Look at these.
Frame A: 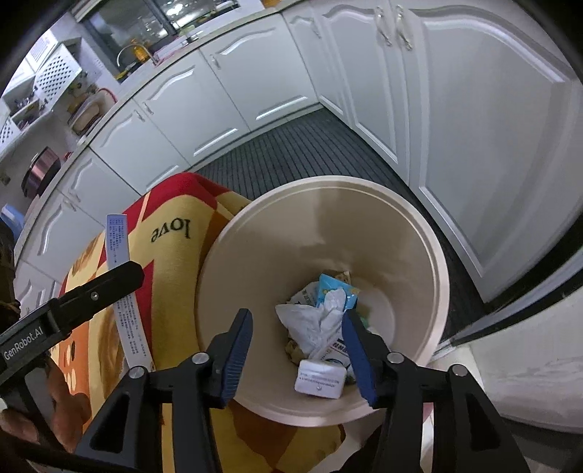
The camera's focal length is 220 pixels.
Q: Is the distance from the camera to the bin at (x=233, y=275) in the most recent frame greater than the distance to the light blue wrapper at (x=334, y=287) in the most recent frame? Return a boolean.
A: false
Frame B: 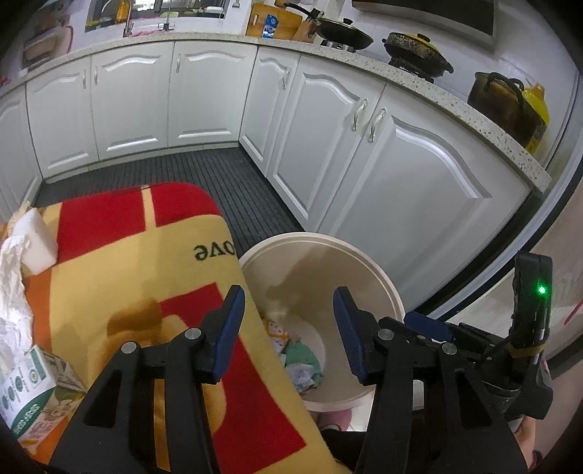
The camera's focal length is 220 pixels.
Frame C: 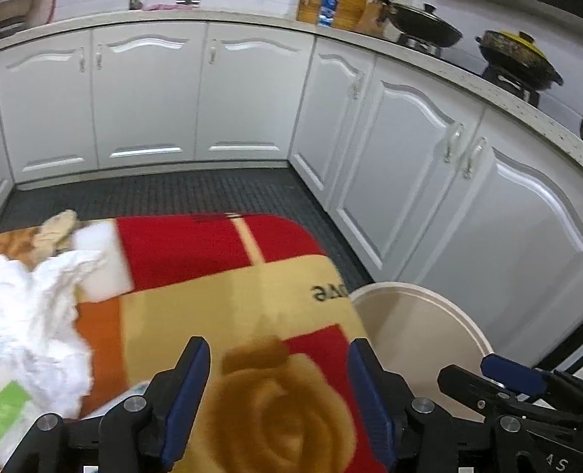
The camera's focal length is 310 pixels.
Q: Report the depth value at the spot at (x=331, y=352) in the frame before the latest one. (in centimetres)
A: 45.0 centimeters
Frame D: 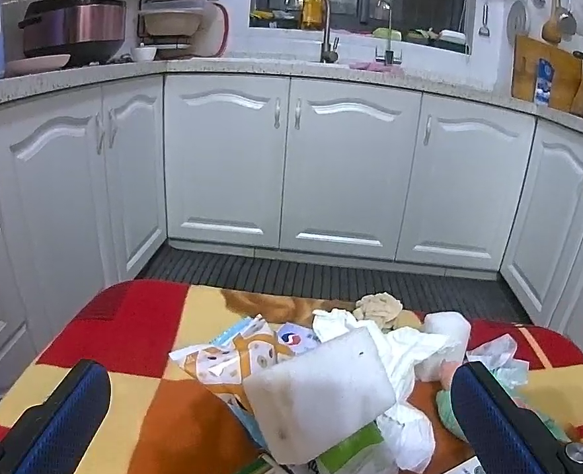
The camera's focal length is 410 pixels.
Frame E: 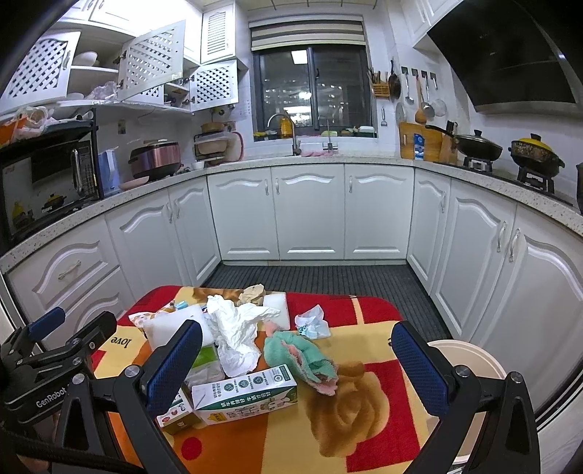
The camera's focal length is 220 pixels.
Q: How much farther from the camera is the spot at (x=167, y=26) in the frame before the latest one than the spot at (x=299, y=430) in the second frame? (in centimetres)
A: 143.7 centimeters
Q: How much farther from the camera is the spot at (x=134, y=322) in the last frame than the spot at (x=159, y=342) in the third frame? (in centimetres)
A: 4.9 centimeters
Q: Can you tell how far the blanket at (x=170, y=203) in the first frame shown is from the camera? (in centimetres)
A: 23.6 centimeters
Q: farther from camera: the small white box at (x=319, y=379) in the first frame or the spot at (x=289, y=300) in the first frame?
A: the spot at (x=289, y=300) in the first frame
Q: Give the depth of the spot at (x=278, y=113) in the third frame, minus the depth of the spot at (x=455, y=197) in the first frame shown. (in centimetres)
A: 94.7 centimeters
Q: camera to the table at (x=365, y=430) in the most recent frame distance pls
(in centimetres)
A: 19.1 centimeters
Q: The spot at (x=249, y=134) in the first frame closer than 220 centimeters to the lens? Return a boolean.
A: true
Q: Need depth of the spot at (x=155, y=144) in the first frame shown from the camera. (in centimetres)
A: 106.0 centimeters
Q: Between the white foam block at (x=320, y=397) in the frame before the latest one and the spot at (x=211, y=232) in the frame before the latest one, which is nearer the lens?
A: the white foam block at (x=320, y=397) in the frame before the latest one
